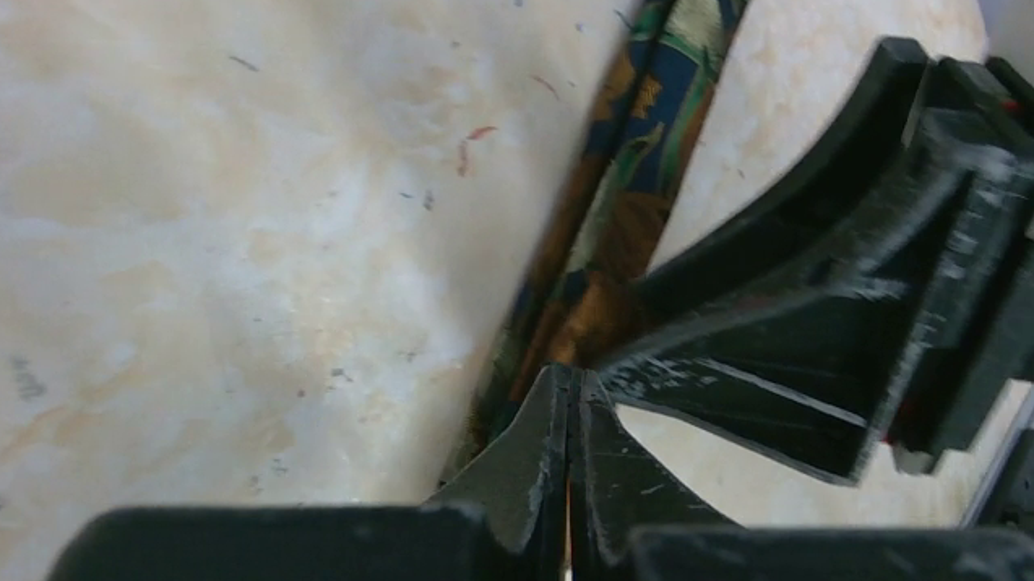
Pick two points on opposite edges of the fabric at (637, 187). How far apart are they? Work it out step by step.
Physical size ≈ 3.9 cm
Edge pixels: (578, 164), (673, 202)
Apparent size = √((673 − 578)² + (202 − 164)²) = 102 px
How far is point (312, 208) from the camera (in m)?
0.190
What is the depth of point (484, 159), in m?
0.227
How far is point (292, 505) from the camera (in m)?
0.187
